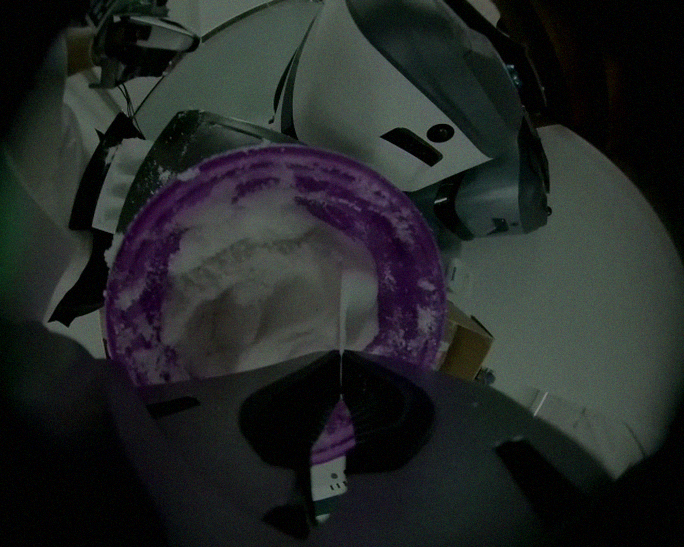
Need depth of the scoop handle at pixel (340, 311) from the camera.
13.7 cm
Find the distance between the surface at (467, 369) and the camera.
48.6 cm
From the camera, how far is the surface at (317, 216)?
10.1 cm
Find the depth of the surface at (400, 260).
10.4 cm
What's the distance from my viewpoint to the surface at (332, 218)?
10.6 cm
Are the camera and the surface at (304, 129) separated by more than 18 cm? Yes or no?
yes
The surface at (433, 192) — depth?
63.4 cm
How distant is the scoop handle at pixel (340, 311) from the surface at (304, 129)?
39.3 cm
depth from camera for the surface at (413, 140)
25.3 cm
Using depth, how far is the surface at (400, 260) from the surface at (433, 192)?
73.8 cm
